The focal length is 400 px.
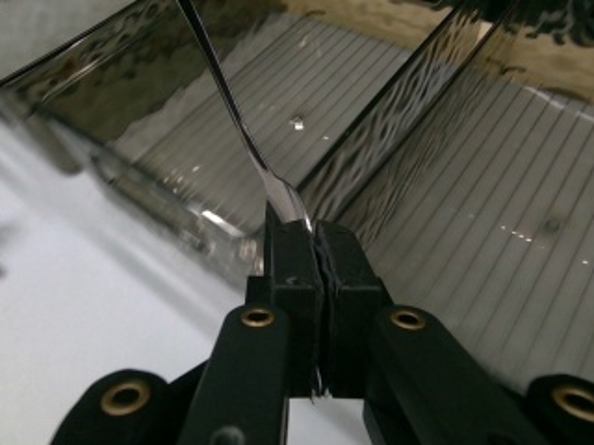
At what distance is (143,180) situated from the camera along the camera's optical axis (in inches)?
6.97

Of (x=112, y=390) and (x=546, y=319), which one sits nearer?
(x=112, y=390)

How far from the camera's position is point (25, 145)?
11.83 inches

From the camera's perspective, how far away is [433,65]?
0.23 m

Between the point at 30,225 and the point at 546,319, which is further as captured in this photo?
the point at 30,225

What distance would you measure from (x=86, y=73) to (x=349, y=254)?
23.5 centimetres

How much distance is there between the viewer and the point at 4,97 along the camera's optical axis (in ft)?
0.71

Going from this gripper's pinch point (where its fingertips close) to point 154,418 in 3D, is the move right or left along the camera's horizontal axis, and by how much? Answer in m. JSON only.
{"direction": "left", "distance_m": 0.019}

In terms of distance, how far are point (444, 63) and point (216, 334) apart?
0.20m

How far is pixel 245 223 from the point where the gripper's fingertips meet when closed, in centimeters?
13.9

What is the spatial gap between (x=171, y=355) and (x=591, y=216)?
243mm

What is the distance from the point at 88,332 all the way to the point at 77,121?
0.13m

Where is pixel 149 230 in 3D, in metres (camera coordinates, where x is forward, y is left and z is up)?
(0.249, 0.093, -0.005)

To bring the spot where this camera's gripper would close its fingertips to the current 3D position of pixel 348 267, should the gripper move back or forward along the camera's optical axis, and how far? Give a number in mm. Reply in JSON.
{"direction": "back", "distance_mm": 32}

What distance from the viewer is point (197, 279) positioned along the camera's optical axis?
229 mm

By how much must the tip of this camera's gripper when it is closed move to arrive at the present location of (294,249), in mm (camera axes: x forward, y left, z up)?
(-23, 2, 1)

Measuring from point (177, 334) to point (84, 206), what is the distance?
11.9 cm

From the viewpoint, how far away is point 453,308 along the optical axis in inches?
8.32

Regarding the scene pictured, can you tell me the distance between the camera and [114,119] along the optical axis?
10.67 inches

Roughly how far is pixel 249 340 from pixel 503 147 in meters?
0.26

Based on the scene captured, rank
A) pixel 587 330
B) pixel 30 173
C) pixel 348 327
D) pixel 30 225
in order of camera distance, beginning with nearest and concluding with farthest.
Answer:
pixel 348 327, pixel 587 330, pixel 30 225, pixel 30 173

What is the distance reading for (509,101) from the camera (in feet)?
0.95

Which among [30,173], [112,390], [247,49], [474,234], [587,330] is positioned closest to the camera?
[112,390]

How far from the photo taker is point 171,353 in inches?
8.14

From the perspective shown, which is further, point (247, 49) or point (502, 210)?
point (247, 49)

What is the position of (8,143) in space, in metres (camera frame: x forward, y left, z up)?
(0.304, 0.230, 0.063)

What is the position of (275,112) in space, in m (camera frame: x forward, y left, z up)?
(0.301, 0.016, 0.082)
